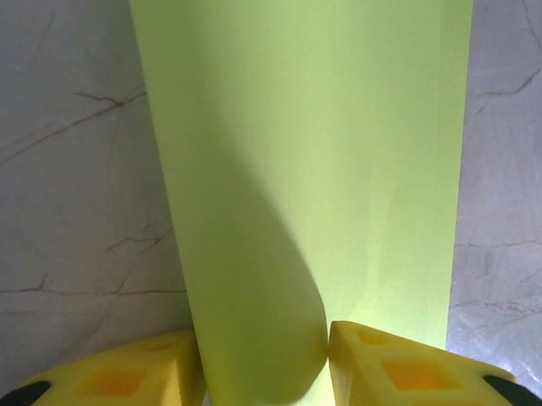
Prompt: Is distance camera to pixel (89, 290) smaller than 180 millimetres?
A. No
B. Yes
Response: B

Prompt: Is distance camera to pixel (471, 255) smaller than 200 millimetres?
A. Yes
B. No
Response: A

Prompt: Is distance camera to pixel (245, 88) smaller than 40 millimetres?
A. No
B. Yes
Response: A

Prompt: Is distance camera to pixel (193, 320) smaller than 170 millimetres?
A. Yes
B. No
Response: A

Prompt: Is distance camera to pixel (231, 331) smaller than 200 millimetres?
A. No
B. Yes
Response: B

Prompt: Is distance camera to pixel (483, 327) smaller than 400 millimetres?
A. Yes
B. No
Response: A

